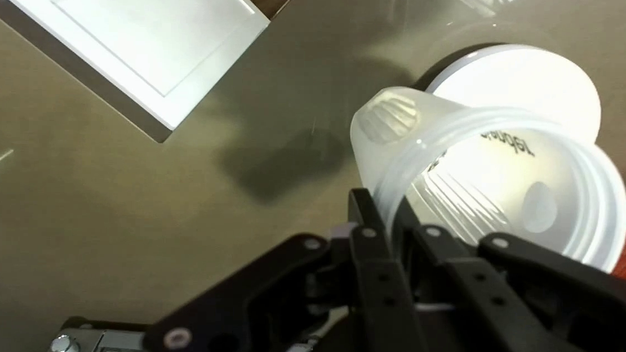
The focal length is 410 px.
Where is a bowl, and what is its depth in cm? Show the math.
Pixel: (526, 78)
Edges: (453, 62), (600, 105)
Size in pixels = sqrt((600 - 453)**2 + (105 - 62)**2) = 153 px
True size ~ 13.0 cm
Depth = focal length * true size / size in pixels = 410 * 13.0 / 153 = 34.8 cm
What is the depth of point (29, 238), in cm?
59.3
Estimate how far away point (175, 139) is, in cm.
48.6
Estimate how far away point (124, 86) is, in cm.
50.7
